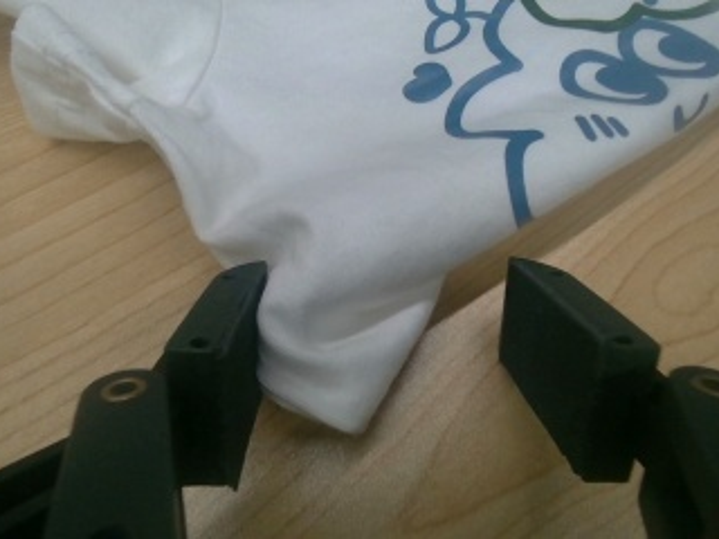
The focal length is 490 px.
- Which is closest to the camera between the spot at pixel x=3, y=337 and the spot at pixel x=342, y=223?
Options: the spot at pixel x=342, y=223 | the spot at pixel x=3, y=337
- the spot at pixel x=342, y=223
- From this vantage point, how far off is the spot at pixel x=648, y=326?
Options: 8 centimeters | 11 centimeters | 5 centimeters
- 11 centimeters
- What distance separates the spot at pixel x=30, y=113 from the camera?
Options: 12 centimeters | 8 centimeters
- 12 centimeters
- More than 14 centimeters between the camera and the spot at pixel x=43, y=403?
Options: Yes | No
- No
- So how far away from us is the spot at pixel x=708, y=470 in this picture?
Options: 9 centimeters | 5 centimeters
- 5 centimeters
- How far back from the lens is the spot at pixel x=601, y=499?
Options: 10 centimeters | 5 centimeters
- 10 centimeters
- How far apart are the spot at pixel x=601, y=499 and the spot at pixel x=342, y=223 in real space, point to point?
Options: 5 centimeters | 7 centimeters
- 7 centimeters
